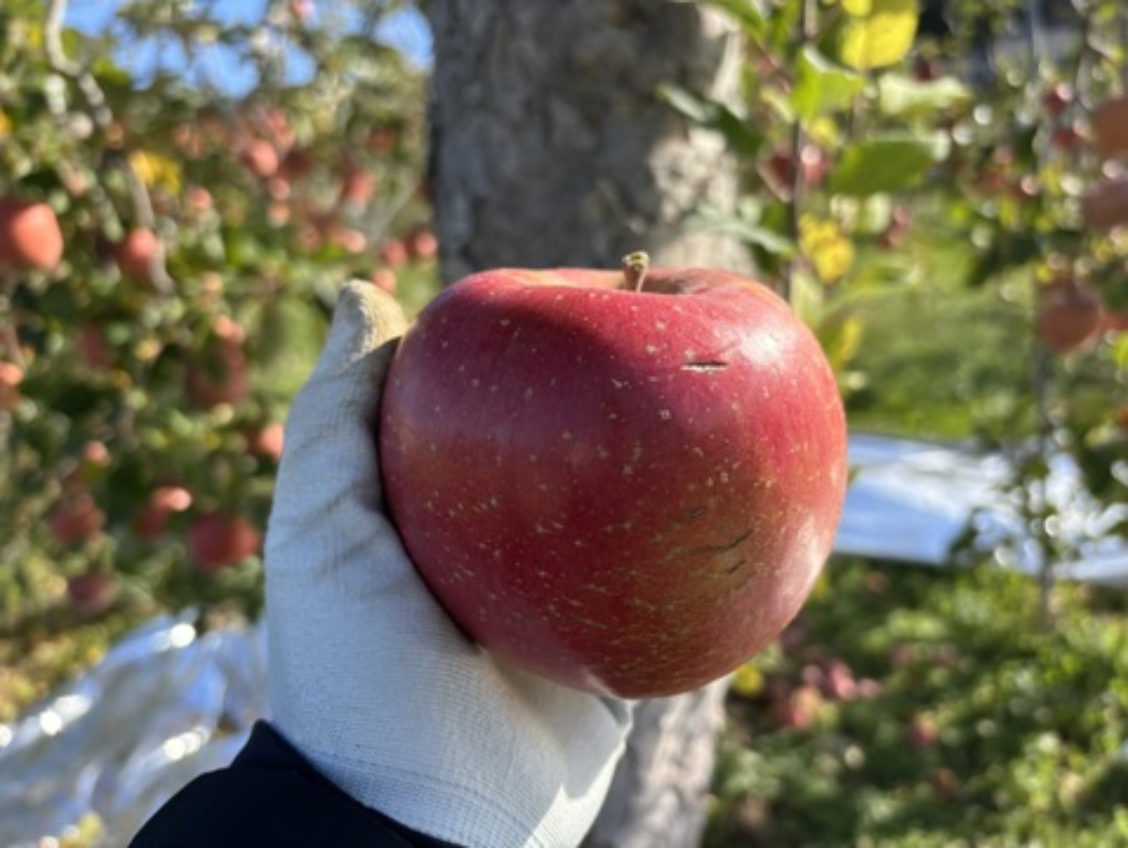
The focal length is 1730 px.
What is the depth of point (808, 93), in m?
1.331
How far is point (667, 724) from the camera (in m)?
1.627
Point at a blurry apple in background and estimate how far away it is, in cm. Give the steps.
Pixel: (222, 540)
Opposite edges: (189, 547), (260, 533)
Size in pixels = sqrt((260 - 189)^2 + (547 - 533)^2) = 72 px
Real size: about 7.5 cm
Depth = focal length * real size / size in pixels = 1730 * 7.5 / 72 = 180.2 cm
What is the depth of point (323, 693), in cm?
112.6
